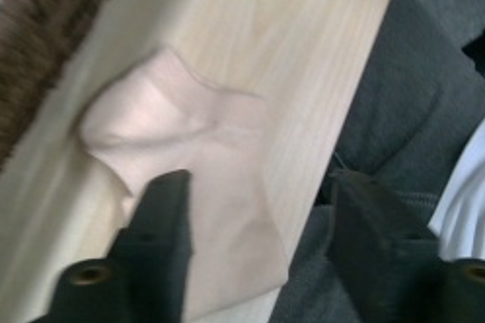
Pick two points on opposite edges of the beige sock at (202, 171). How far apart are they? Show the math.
True span ≈ 13.0 cm
Endpoints: (140, 65), (271, 288)
Span in pixels = sqrt((271 - 140)^2 + (288 - 65)^2) = 259 px
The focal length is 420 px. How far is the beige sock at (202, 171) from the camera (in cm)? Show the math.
Distance = focal length * true span / span in pixels = 420 * 13.0 / 259 = 21.1 cm
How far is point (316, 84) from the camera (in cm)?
25.0
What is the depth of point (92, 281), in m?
0.069
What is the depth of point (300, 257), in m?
0.329
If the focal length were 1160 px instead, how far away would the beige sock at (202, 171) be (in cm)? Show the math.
Distance = focal length * true span / span in pixels = 1160 * 13.0 / 259 = 58.2 cm
